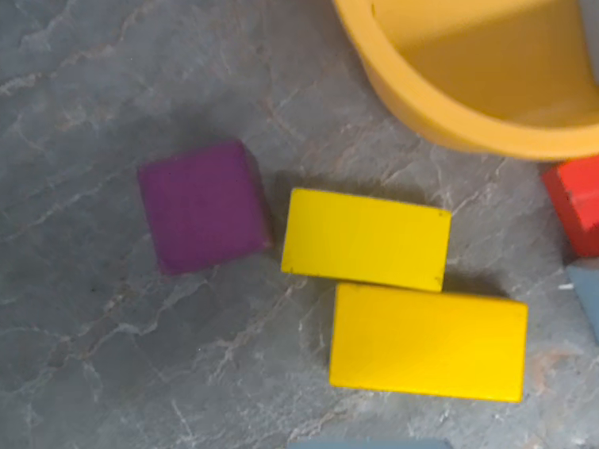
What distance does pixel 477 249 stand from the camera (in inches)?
6.76

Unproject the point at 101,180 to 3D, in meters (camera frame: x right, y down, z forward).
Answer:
(-0.062, -0.013, 0.180)

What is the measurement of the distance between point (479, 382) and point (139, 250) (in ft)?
0.37

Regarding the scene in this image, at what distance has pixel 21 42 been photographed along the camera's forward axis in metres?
0.18

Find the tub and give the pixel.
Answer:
(436, 70)

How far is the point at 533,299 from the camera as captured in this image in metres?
0.17

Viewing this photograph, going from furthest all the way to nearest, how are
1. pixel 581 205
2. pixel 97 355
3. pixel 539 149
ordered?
pixel 97 355 > pixel 581 205 > pixel 539 149

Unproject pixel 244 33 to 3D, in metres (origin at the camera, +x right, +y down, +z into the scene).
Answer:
(-0.017, -0.059, 0.178)

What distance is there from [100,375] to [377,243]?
0.10 m

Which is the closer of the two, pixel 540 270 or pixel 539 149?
pixel 539 149

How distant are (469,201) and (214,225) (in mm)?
83

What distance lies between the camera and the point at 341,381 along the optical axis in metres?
0.16

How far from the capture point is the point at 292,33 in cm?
17.7

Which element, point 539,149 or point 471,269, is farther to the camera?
point 471,269

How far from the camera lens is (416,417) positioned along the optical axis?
0.17 meters

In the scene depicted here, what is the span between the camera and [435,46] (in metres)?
0.17

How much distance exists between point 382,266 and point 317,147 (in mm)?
43

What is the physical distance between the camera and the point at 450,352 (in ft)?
0.52
